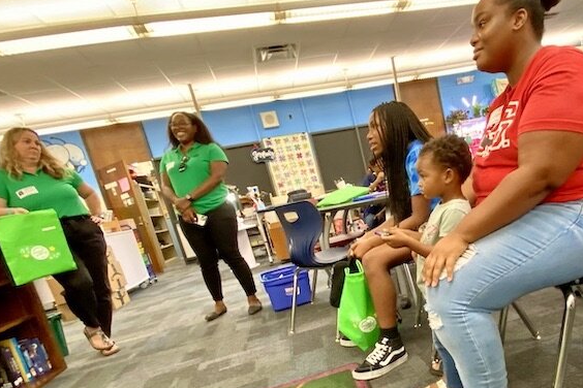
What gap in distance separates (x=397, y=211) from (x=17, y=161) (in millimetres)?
2217

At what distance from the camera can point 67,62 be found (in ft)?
14.3

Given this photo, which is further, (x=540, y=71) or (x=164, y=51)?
(x=164, y=51)

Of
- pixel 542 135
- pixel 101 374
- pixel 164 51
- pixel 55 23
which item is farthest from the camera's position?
pixel 164 51

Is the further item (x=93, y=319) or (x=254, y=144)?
(x=254, y=144)

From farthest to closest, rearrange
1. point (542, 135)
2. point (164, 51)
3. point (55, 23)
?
point (164, 51)
point (55, 23)
point (542, 135)

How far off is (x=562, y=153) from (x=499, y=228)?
0.20m

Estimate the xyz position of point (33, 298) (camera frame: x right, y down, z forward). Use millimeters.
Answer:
(-1700, 696, 2215)

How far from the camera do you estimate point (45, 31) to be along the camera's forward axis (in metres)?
3.56

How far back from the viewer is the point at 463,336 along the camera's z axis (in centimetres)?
78

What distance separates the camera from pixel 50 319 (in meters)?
2.53

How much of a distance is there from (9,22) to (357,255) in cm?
428

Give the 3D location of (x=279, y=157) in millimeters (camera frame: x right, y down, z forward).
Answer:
(-263, -810, 7663)

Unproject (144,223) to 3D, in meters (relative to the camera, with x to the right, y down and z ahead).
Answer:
(-2.60, 0.53, 5.99)

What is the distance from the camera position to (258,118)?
7.68 metres

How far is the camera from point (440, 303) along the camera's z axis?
0.80 metres

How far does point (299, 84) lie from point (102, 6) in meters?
4.17

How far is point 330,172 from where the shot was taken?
26.1 ft

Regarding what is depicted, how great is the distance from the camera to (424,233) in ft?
3.63

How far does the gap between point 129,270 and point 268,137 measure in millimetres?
4213

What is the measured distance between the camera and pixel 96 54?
14.2 ft

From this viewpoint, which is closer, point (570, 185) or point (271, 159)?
point (570, 185)

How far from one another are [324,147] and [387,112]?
6546mm
